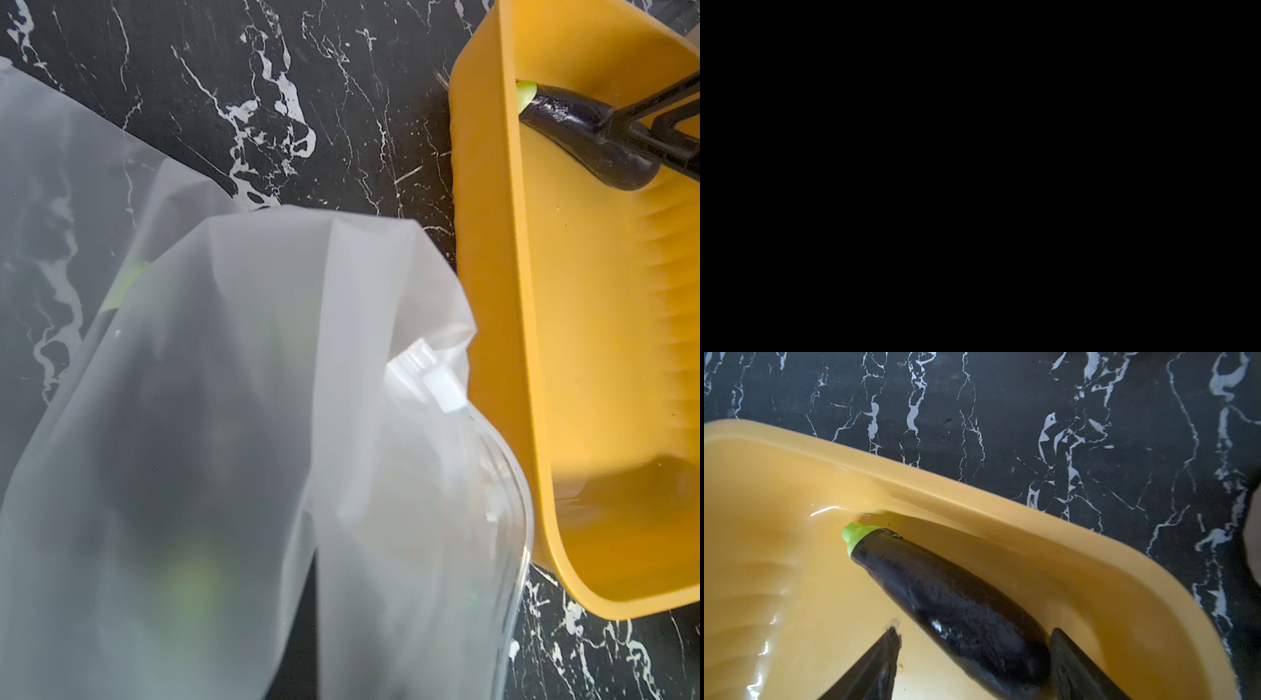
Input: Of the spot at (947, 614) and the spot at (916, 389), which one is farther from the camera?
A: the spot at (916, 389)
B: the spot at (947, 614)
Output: A: the spot at (916, 389)
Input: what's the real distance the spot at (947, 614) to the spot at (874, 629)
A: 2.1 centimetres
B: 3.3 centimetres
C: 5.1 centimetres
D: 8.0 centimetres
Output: D: 8.0 centimetres
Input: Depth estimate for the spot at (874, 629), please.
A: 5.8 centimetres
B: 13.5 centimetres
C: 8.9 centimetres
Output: B: 13.5 centimetres
